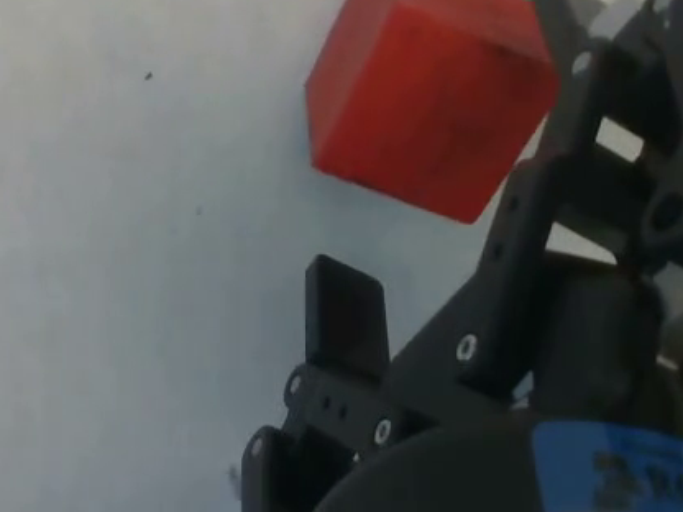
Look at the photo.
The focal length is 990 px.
depth of the surface at (365, 186) (metres): 0.262
depth reading for the surface at (470, 248) (metres): 0.338
distance camera to the surface at (192, 422) (metres): 0.378
real distance the surface at (192, 422) to the surface at (470, 248) (metres): 0.126
distant one of the surface at (77, 181), the surface at (150, 371): surface at (150, 371)
distance from the surface at (77, 181) to the surface at (137, 7) (metres): 0.061
d_depth(the surface at (194, 312), the surface at (137, 7)) (metres): 0.065
spatial distance the surface at (194, 312) to the surface at (365, 186) (metres): 0.109
